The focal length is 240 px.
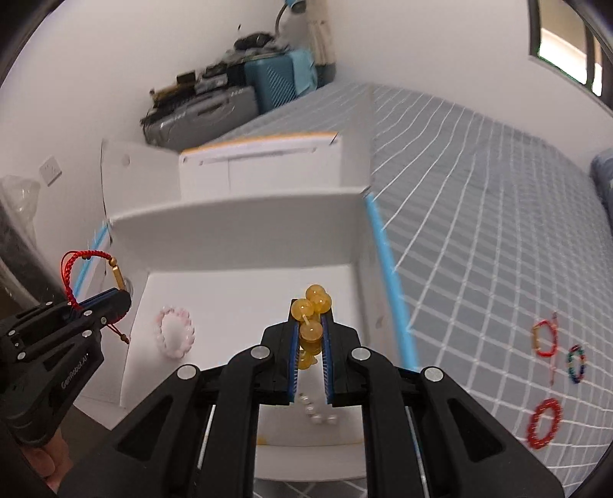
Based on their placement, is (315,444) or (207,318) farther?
(207,318)

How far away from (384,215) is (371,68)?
39.30 inches

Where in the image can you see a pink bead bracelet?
(174, 331)

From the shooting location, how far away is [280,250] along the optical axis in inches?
11.29

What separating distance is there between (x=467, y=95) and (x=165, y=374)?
1.301 meters

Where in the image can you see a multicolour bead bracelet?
[576, 364]

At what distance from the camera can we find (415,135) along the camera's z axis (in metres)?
0.645

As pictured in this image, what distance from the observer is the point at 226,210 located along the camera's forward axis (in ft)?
0.774

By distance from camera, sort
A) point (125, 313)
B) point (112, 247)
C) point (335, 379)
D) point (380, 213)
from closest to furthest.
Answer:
point (335, 379)
point (125, 313)
point (112, 247)
point (380, 213)

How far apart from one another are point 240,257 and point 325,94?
94.4 cm

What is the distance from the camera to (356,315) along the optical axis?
266mm

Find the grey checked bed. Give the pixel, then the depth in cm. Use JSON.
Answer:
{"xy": [479, 192], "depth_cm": 44.6}

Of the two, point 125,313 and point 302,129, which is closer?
point 125,313

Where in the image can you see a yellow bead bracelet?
(311, 307)

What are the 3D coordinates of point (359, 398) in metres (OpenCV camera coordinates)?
(0.014, 0.045, 0.061)

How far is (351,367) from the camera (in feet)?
0.229

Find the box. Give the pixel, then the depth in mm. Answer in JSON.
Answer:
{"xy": [238, 238], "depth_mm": 269}

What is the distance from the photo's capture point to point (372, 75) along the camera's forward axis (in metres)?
0.923

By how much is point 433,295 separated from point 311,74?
1.145 metres

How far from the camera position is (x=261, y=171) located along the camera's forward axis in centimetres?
43.4

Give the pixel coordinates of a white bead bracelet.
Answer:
(318,414)

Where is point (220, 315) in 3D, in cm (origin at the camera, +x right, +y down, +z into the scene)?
(-11.6, 8.3, 27.4)

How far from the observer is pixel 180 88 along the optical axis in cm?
65.9
